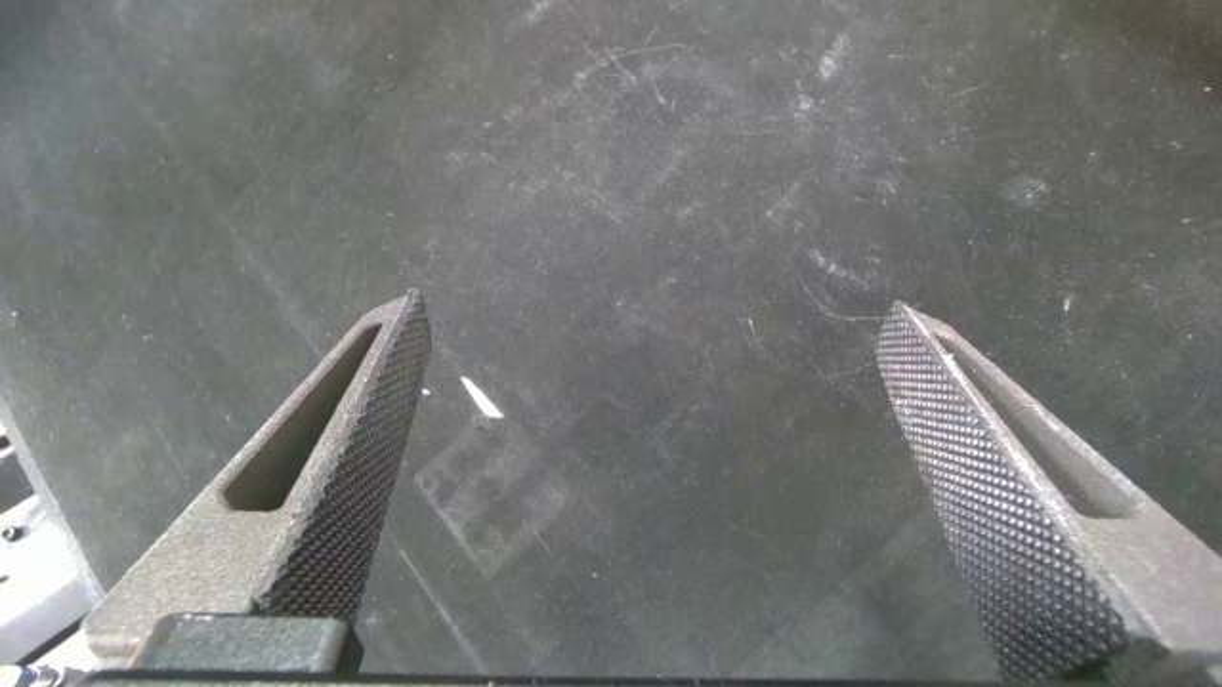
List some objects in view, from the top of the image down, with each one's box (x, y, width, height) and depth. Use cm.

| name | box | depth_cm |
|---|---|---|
| silver metal part | [84, 292, 346, 376] | 7.9 |
| silver metal part | [876, 303, 346, 376] | 7.5 |

